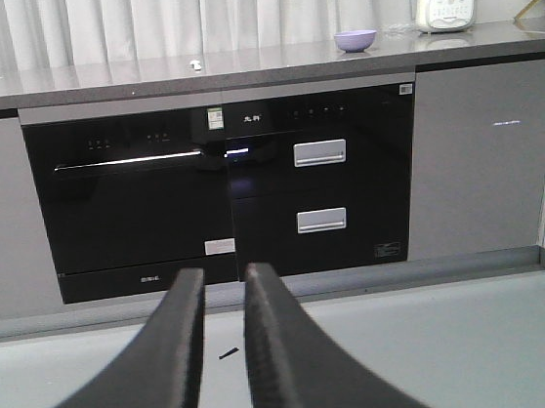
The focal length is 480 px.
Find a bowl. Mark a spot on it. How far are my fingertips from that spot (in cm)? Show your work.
Where the fingertips would meet: at (221, 297), depth ≈ 12.0 cm
Bowl: at (355, 40), depth ≈ 150.5 cm
Forward = object depth - fingertip depth = 150.5 - 12.0 = 138.5 cm
Right of the fingertips ≈ 41.4 cm
Down from the fingertips ≈ -45.2 cm
Straight-line distance = √(forward² + right² + down²) = √(138.5² + 41.4² + (-45.2)²) = 151.5 cm
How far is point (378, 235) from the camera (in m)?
1.633
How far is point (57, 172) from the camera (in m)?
1.462
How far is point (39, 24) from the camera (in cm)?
196.4
